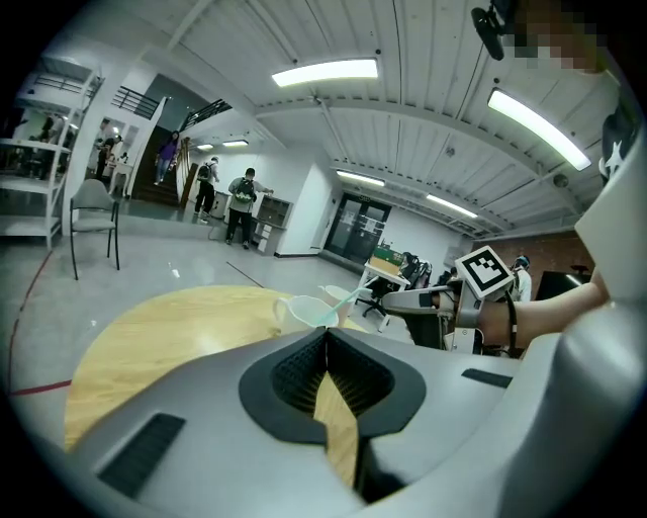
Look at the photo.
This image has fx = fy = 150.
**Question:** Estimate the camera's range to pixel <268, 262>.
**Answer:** 3.09 m or so.

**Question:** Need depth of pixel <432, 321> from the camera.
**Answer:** Looks like 0.20 m.

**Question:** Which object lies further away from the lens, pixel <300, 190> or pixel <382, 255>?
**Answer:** The more distant is pixel <300, 190>.

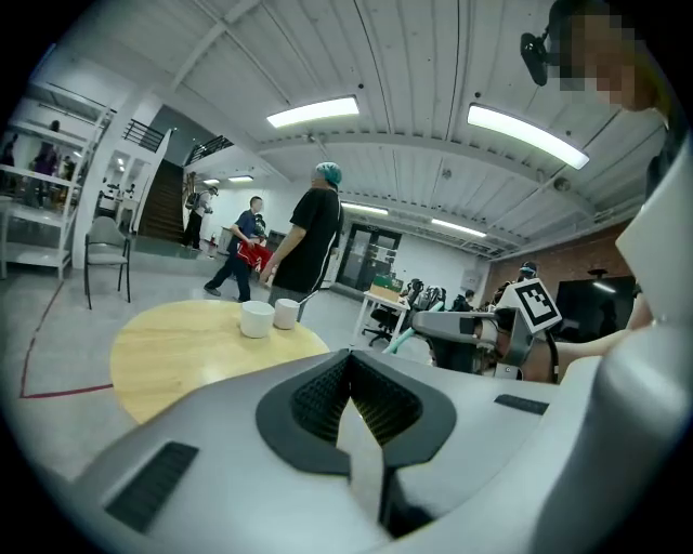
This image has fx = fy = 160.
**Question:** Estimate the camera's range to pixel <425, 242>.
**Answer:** 4.94 m or so.

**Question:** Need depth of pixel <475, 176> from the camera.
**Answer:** Looks like 2.03 m.

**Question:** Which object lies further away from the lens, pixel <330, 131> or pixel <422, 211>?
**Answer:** The more distant is pixel <422, 211>.

